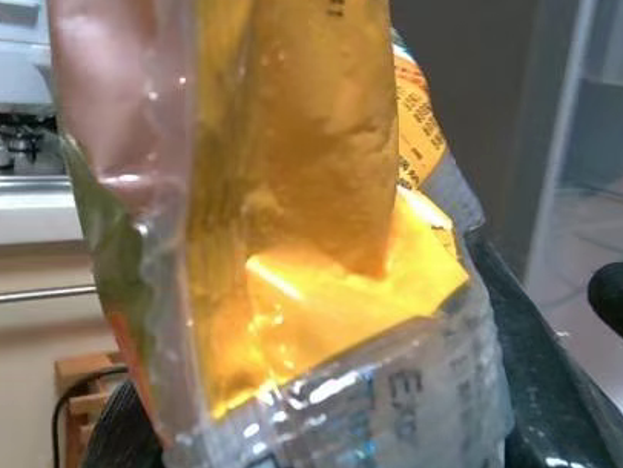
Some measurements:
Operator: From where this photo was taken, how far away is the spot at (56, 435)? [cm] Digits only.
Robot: 61.2
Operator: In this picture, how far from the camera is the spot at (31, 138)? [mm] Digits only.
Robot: 706
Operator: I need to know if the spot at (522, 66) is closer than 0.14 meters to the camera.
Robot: No.
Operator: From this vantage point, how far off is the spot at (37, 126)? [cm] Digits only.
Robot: 75.2
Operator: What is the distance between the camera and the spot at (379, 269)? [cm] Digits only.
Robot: 6.1
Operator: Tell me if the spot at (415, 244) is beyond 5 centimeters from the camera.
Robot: Yes.
